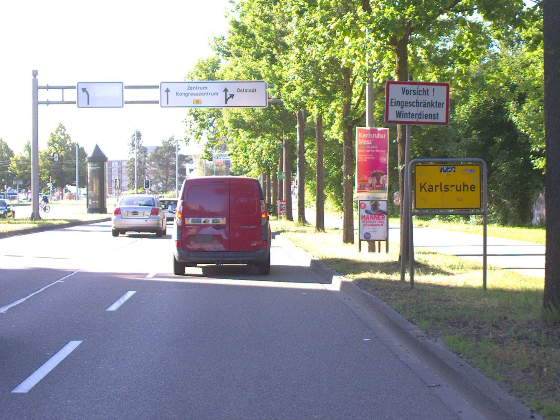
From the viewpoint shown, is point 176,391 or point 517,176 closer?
point 176,391

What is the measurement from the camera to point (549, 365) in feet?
30.0

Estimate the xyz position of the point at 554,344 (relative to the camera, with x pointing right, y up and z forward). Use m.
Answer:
(2.35, -1.14, 10.31)

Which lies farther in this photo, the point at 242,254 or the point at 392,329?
the point at 242,254

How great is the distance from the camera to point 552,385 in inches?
327

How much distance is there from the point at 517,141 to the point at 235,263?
3414 cm

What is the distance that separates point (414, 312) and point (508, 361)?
3759 millimetres

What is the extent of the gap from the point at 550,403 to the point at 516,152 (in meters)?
45.4

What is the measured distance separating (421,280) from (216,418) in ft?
32.5

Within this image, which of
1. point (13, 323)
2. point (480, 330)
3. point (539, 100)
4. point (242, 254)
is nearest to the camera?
point (480, 330)

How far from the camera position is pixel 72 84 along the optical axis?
2192 inches

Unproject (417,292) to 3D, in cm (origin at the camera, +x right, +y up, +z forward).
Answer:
(174, -104, 1529)

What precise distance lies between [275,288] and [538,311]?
5.62m

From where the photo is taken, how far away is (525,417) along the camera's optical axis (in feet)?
24.1

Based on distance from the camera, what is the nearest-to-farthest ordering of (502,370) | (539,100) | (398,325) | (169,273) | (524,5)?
(502,370) → (398,325) → (524,5) → (169,273) → (539,100)

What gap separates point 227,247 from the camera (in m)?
20.5

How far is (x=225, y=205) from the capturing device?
20.4m

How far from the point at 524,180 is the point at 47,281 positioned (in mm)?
37202

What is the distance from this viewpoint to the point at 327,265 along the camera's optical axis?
22.9 metres

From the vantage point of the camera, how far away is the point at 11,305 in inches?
609

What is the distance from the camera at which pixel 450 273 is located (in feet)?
65.2

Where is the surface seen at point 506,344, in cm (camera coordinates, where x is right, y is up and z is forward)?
(196, -116, 1038)
